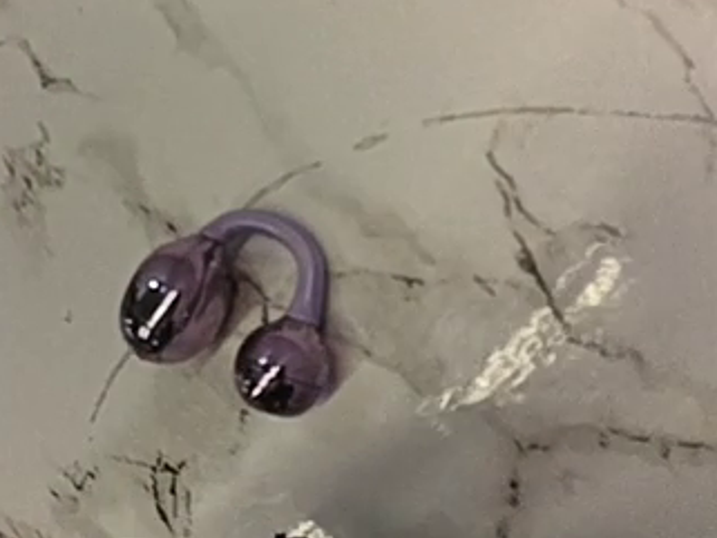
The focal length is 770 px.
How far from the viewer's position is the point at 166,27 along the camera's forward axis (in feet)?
0.367

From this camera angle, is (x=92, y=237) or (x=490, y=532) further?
(x=92, y=237)

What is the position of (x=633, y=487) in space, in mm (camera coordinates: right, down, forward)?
(35, 27, 90)

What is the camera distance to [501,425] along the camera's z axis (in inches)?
3.80

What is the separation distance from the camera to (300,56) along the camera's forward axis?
103 mm

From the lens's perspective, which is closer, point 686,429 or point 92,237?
point 686,429

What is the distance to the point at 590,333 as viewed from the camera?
0.091 m

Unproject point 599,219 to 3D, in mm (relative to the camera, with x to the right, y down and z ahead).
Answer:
(29, -5, 89)

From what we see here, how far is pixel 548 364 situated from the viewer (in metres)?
0.093

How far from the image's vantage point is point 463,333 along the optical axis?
0.097m

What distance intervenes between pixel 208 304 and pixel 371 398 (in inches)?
1.01

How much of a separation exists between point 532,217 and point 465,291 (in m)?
0.013

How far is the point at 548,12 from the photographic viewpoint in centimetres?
8.9

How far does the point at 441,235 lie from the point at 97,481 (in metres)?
0.075

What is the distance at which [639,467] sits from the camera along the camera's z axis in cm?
9.0

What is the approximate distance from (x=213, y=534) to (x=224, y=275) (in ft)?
0.141

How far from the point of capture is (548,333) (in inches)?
3.66

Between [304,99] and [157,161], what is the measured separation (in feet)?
0.089

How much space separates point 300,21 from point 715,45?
0.181ft

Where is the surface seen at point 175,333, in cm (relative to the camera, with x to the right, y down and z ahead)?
(-2.5, 0.9, 10.2)
